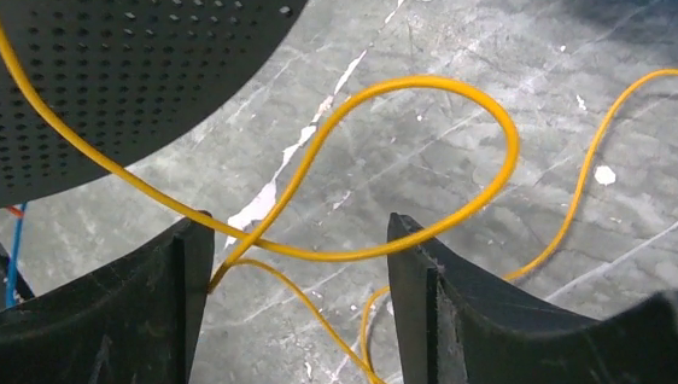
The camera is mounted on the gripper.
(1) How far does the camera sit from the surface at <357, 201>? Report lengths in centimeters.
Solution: It's 23.4 centimeters away.
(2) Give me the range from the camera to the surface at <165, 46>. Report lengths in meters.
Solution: Somewhere near 0.116 meters.
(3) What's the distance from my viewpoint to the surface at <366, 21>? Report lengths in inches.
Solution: It's 9.9 inches away.
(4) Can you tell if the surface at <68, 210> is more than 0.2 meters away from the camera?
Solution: yes
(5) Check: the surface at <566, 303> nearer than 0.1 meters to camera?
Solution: no
